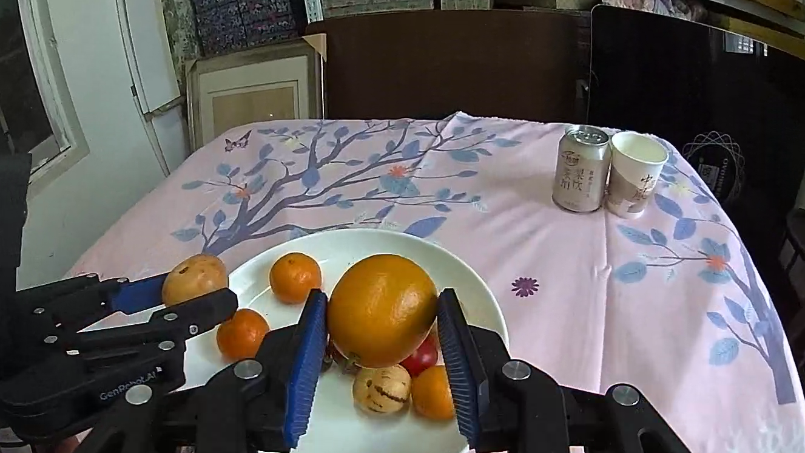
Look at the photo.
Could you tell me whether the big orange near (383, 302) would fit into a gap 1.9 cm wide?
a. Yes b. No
b.
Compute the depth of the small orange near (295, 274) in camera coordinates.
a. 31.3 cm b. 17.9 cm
a.
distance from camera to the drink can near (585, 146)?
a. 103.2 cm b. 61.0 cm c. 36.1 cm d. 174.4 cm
c.
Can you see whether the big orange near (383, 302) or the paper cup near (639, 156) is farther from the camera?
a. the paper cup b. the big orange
a.
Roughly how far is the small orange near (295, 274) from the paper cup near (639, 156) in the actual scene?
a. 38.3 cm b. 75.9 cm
a.
